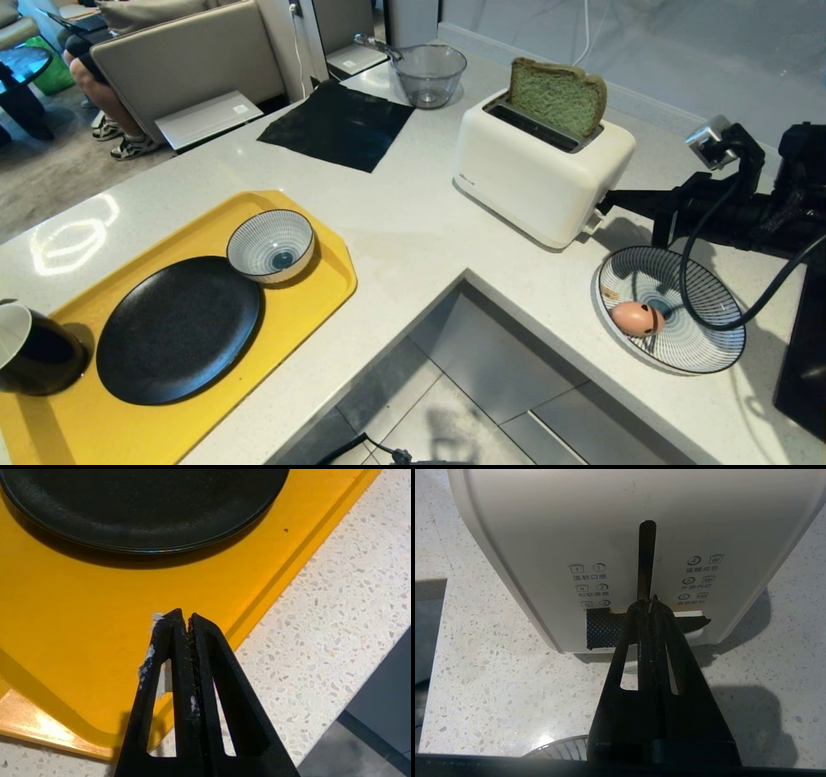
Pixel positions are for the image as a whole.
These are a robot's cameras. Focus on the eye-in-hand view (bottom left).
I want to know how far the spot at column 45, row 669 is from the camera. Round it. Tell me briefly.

Approximately 23 cm.

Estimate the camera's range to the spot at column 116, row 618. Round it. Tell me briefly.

The depth is 25 cm.

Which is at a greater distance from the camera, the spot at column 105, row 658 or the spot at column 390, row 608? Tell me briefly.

The spot at column 390, row 608 sits farther back.

